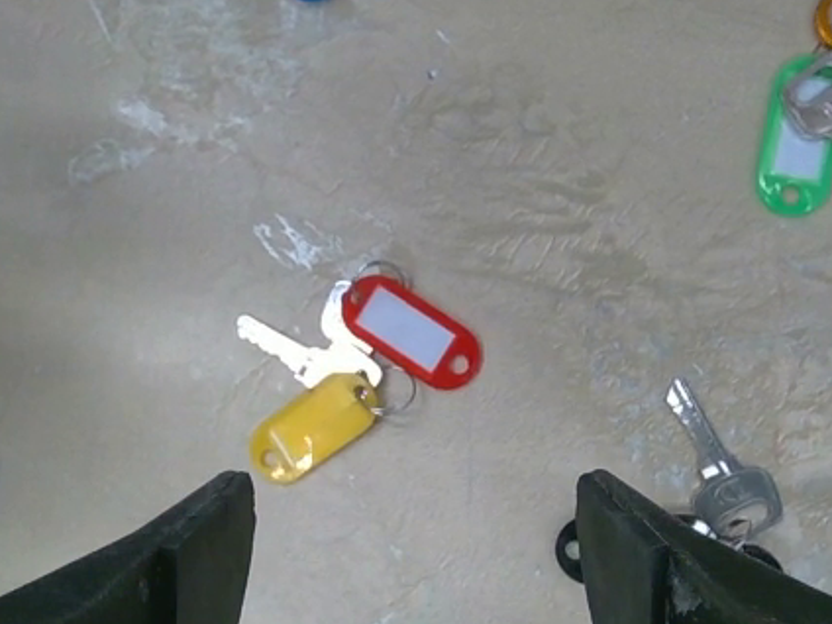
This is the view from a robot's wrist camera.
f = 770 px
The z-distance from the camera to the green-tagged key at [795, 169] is 9.1 in.
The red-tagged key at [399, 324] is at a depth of 9.8 in.
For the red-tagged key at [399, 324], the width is 0.8 in.
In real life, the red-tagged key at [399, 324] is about 1.9 in long.
